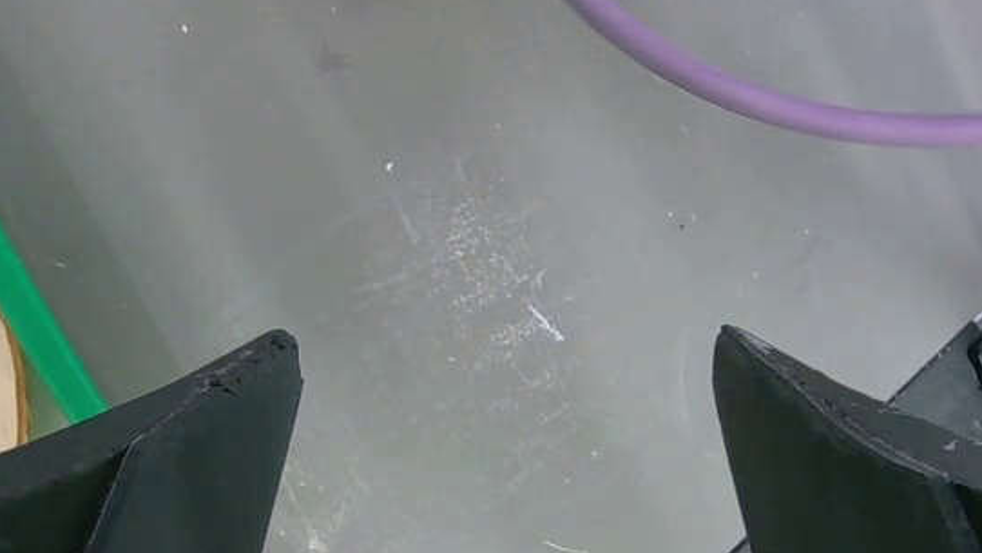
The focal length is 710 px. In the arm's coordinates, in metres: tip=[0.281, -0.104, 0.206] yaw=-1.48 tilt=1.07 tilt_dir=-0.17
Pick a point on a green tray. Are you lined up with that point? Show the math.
Green tray: pixel (6, 254)
Going straight down, the gripper lands at: (331, 350)
Offset right in the picture ~ -0.116 m
Offset up in the picture ~ 0.030 m
Picture right, in the arm's axes = (cos(yaw), sin(yaw)) = (cos(-1.48), sin(-1.48)) = (0.091, -0.996)
Picture up, in the arm's axes = (-sin(yaw), cos(yaw)) = (0.996, 0.091)
Move = offset right * picture right + offset up * picture up = -0.116 * (0.091, -0.996) + 0.030 * (0.996, 0.091) = (0.019, 0.118) m
Target = tip + move = (0.281, -0.104) + (0.019, 0.118) = (0.300, 0.014) m
Length of the move = sqrt(0.019**2 + 0.118**2) = 0.120 m
Lined up (within 0.02 m)? 0.120 >= 0.02, so no
